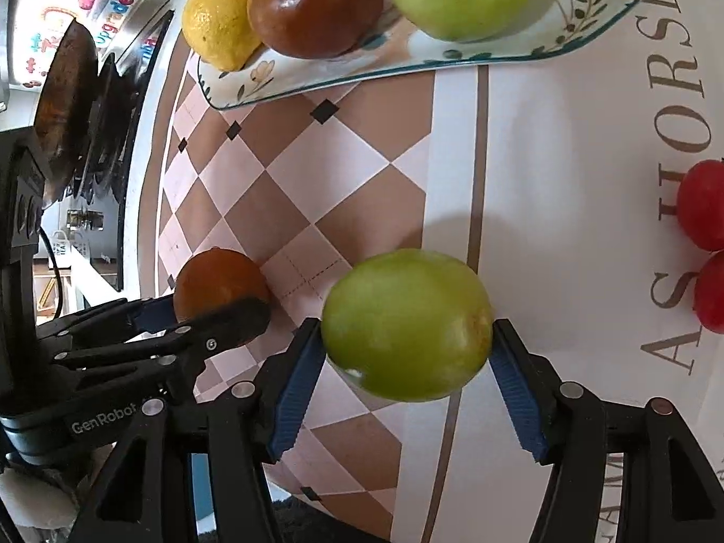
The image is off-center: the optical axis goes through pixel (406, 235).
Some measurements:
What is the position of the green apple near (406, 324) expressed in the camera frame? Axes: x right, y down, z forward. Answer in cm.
(0.0, 2.3, 8.8)
